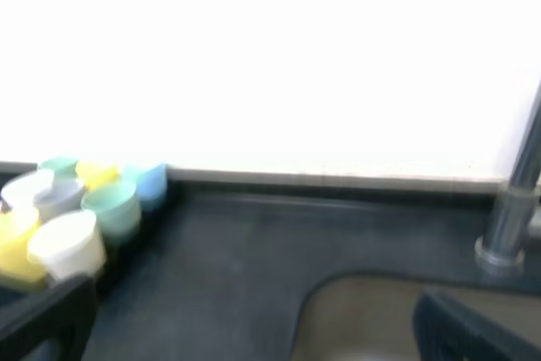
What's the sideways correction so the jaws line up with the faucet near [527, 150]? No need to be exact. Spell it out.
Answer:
eleven inches to the right
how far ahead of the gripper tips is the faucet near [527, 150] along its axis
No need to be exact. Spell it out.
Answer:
nine inches
